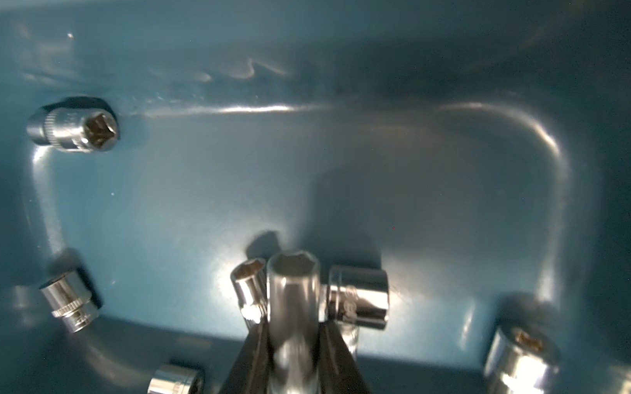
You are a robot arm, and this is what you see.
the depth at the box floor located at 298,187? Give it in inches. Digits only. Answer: 4.1
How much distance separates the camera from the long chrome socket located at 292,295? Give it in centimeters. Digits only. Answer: 7.6
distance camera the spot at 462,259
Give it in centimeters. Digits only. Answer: 10.4
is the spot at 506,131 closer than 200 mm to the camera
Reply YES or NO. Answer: YES
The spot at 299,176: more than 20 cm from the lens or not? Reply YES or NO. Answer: NO
